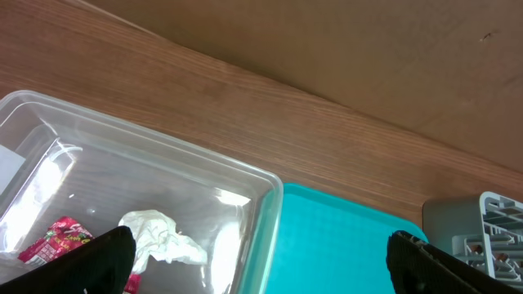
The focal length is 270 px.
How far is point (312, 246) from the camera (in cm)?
40.8
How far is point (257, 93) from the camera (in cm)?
49.1
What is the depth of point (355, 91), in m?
0.489
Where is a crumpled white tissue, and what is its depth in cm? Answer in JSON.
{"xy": [163, 237], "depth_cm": 31.8}
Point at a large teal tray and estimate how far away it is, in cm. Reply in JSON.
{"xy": [343, 244], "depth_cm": 42.3}
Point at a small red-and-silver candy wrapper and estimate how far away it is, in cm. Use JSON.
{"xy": [60, 242], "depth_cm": 30.0}
